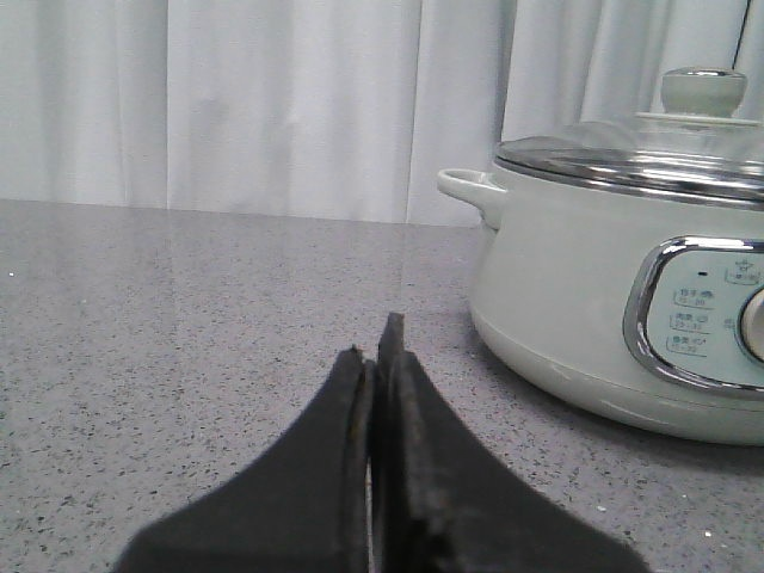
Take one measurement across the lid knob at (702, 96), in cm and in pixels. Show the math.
Actual span ≈ 2.7 cm
Opposite edges: (701, 116), (704, 68)
Span in pixels = √((704 − 701)² + (116 − 68)²) = 48 px
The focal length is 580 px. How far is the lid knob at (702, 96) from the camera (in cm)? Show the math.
Depth = focal length × actual span / span in pixels = 580 × 2.7 / 48 = 32.6 cm
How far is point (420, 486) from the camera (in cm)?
7.1
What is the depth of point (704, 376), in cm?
27.8
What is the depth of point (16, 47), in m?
0.717
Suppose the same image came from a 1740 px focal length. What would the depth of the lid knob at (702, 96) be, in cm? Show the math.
Depth = focal length × actual span / span in pixels = 1740 × 2.7 / 48 = 97.9 cm
